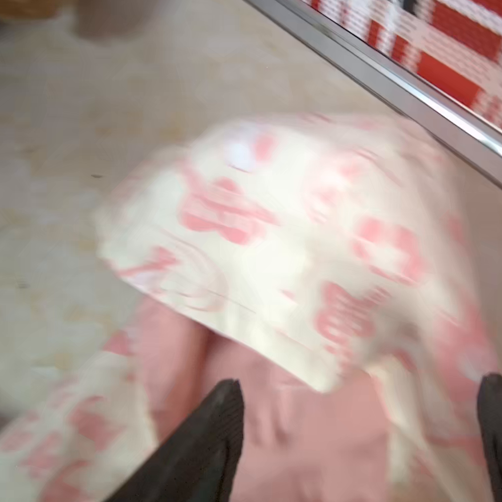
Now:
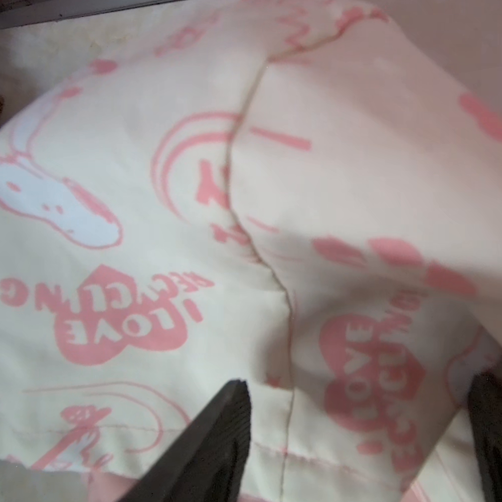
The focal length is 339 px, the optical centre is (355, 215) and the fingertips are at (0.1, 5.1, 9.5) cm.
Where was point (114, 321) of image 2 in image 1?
[218, 211]
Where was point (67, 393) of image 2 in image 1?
[165, 238]
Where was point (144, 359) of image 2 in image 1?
[218, 241]
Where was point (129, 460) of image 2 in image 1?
[177, 299]
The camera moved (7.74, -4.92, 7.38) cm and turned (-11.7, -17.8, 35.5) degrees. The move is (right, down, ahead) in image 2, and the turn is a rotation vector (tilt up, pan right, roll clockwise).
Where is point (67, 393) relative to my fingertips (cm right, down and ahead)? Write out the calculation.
Match in image 1: (165, 238)
Lens distortion: small
With the camera's turn undone = (165, 238) rotated by (11.7, 17.8, -35.5) degrees = (305, 238)
Shift in x = 305 - 67 = 238 px
Pixels from centre = 305 - 355 = -50 px
Depth = (focal length * move right - pixels from centre * move ahead) / shift = (339 * 7.74 - (-50) * 7.38) / 238 = (2623.86 - (-369)) / 238 = 2992.86 / 238 = 12.6 cm
Right of the camera: about -10.8 cm
Down from the camera: about 6.2 cm
From the fingertips = (right, down, depth) - fingertips = (-10.8, 6.2, 12.6) - (0.1, 5.1, 9.5) = (-10.9, 1.1, 3.1) cm
Between the fingers? no
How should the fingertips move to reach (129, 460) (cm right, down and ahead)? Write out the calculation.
Match in image 1: (177, 299)
Lens distortion: small
With the camera's turn undone = (177, 299) rotated by (11.7, 17.8, -35.5) degrees = (345, 275)
Shift in x = 345 - 129 = 216 px
Pixels from centre = 345 - 355 = -10 px
Depth = (focal length * move right - pixels from centre * move ahead) / shift = (339 * 7.74 - (-10) * 7.38) / 216 = (2623.86 - (-73.8)) / 216 = 2697.66 / 216 = 12.5 cm
Right of the camera: about -8.4 cm
Down from the camera: about 8.5 cm
From the fingertips = (right, down, depth) - fingertips = (-8.4, 8.5, 12.5) - (0.1, 5.1, 9.5) = (-8.5, 3.4, 3.0) cm
Between the fingers? no
